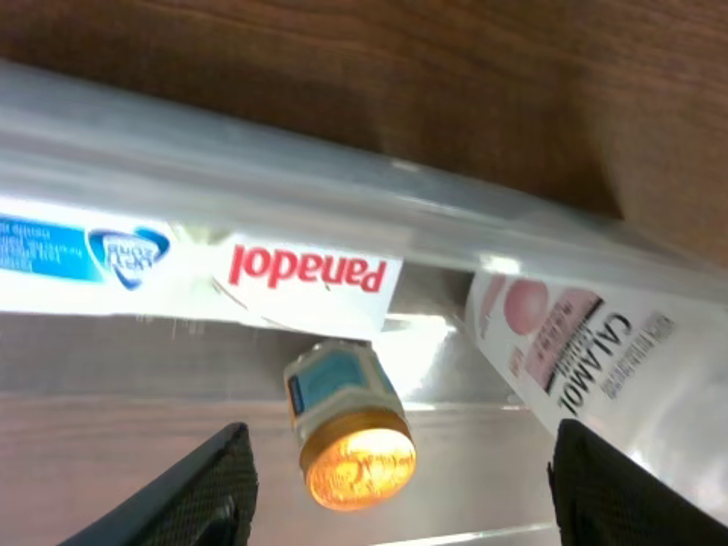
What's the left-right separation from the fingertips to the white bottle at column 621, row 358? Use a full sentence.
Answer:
Measured left/right from the fingertips, the white bottle at column 621, row 358 sits 2.3 inches right.
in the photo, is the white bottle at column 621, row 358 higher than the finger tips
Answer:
Yes.
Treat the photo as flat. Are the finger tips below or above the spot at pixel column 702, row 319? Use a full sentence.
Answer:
The finger tips appear below the spot at pixel column 702, row 319 in the photo.
